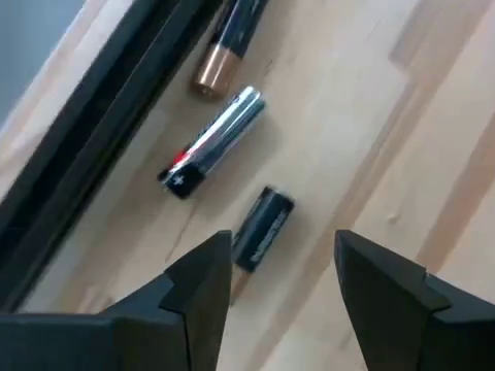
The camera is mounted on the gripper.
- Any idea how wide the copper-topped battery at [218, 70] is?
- About 1.3 centimeters
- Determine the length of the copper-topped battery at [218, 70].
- About 1.9 centimeters
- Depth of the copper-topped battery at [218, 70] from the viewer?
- About 12.4 centimeters
